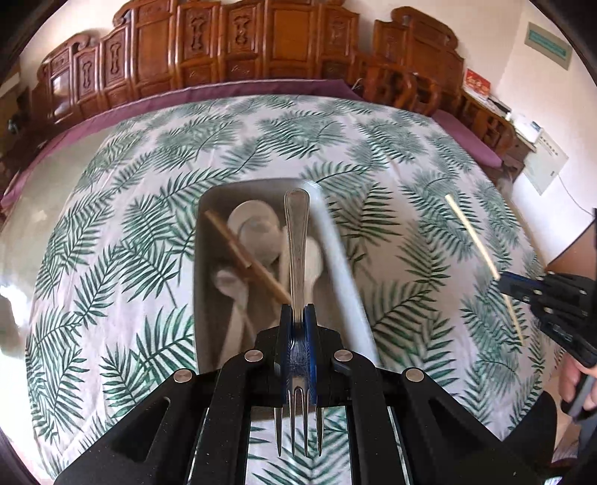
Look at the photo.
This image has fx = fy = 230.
Query: I need to know: is the surface at (x=121, y=150) nearer the camera than the surface at (x=275, y=289) is?
Result: Nope
Query: depth check: the surface at (x=372, y=288) vs the grey tray at (x=203, y=261), which is farther
Result: surface at (x=372, y=288)
Query: Which has the lower depth value, the surface at (x=269, y=90) or the surface at (x=135, y=373)?
Result: surface at (x=135, y=373)
Query: Find the depth of the wooden chopstick at (x=246, y=257). Give it in centimetres. Leave out the unit.
Result: 20.4
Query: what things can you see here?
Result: fork, spoons, grey tray, wooden sticks, leafy tablecloth, carved wooden seating, another gripper, a hand
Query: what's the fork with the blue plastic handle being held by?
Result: the fork's handle is actually metal, and it's held between the black gripper's jaws.
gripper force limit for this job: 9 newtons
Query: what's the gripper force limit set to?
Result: 9 newtons
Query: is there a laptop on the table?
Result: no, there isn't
